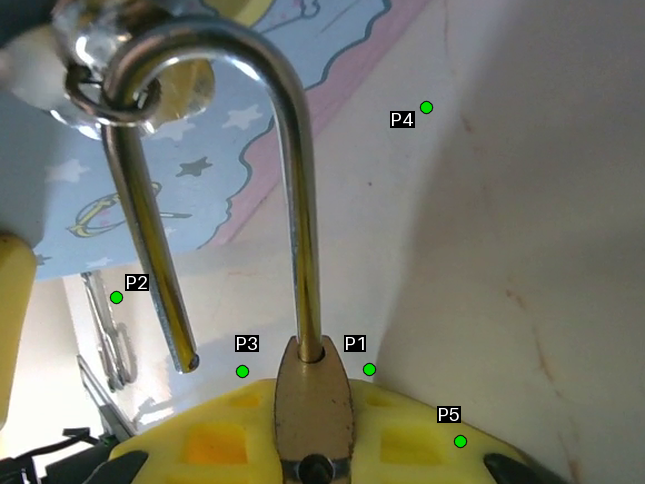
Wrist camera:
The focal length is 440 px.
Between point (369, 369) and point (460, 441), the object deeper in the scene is point (369, 369).
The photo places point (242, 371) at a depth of 14 centimetres.
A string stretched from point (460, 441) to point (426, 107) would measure 5 centimetres.
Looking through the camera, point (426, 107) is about 7 centimetres away.
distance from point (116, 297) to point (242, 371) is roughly 20 centimetres
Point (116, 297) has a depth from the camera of 30 centimetres.
